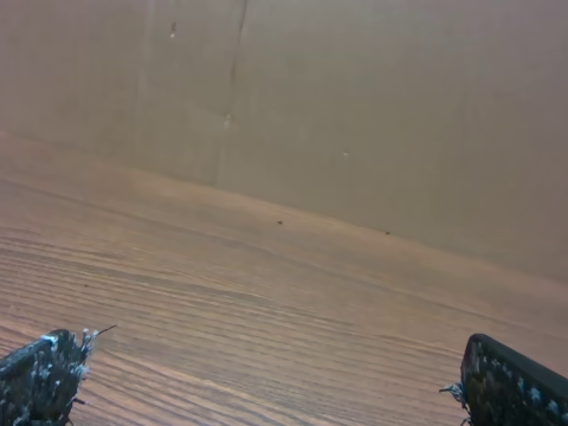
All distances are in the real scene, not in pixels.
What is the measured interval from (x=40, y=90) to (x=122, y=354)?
0.52 m

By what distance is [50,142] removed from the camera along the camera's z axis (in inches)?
25.79

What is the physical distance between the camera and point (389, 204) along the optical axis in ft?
2.02

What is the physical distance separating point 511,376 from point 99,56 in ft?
2.19

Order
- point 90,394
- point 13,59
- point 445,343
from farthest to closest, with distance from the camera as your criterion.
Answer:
1. point 13,59
2. point 445,343
3. point 90,394

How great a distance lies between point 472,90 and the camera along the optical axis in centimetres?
53.6

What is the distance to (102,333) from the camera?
319 millimetres

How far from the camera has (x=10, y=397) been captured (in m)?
0.07

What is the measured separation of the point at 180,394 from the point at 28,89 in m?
0.59

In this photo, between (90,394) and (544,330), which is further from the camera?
(544,330)

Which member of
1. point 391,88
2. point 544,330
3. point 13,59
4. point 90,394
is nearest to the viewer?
point 90,394

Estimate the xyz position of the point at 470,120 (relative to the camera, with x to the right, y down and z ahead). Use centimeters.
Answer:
(26.6, -13.3, 55.1)

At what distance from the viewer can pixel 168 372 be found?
0.987 feet

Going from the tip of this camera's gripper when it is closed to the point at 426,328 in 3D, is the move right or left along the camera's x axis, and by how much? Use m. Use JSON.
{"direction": "right", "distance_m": 0.159}

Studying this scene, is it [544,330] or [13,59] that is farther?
[13,59]

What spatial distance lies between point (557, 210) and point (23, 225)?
2.382 ft

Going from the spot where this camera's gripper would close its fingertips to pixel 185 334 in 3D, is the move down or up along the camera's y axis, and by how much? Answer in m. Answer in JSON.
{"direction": "down", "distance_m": 0.073}

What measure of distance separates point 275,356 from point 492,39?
0.49 m

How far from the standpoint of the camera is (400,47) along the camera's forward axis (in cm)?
52.7

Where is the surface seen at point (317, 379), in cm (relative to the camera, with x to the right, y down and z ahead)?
(2.9, 14.2, 32.8)

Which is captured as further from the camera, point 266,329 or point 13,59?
point 13,59

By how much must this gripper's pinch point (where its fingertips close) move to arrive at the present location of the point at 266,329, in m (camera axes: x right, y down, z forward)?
(-0.015, 0.077, 0.273)

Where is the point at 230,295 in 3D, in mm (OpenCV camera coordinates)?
(-56, 86, 401)

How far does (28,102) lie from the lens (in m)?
0.63

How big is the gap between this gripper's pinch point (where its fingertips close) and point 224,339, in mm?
267

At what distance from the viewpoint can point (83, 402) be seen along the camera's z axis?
263 mm

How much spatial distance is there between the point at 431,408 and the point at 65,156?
622 millimetres
